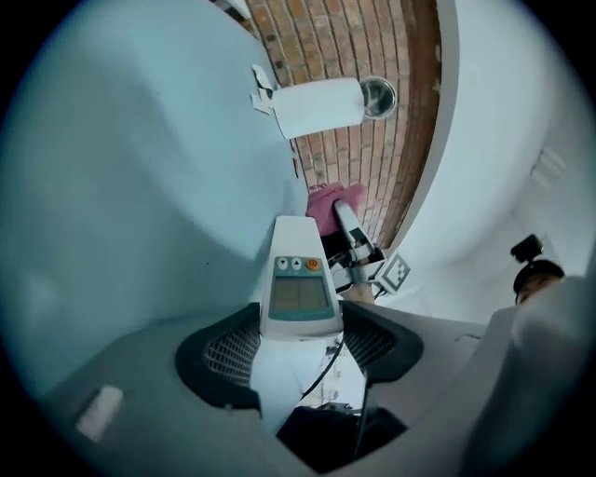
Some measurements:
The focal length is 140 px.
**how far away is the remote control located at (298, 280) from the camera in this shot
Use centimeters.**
about 10.1 centimetres

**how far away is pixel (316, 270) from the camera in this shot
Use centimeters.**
about 10.7 centimetres

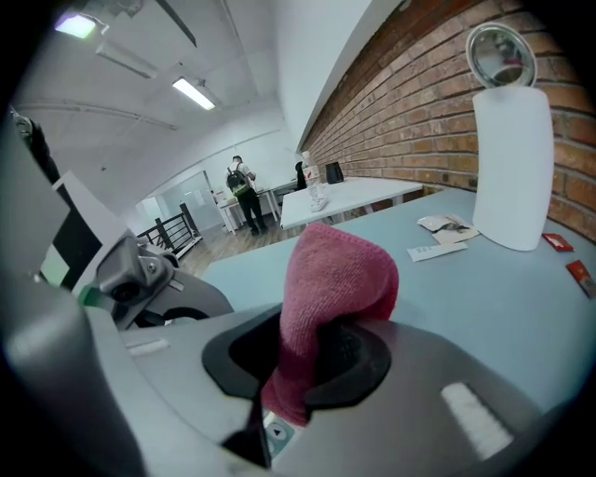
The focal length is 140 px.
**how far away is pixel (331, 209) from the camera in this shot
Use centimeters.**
about 47.7 centimetres

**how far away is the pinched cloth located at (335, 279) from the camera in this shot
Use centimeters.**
about 7.8 centimetres

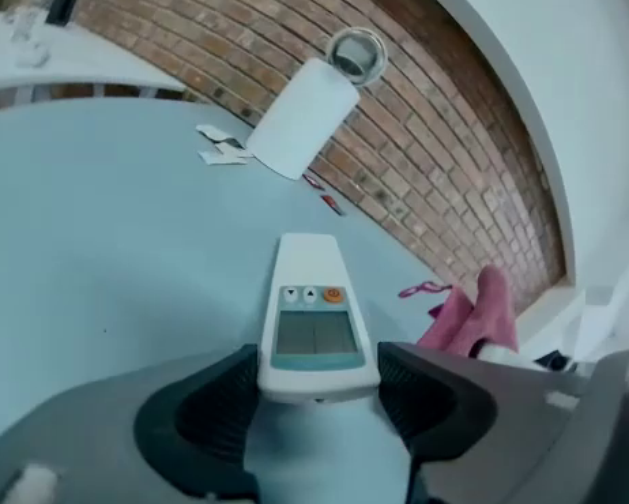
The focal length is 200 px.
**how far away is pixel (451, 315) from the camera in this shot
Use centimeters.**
about 13.0 centimetres

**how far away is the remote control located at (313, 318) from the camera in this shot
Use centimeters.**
about 10.2 centimetres

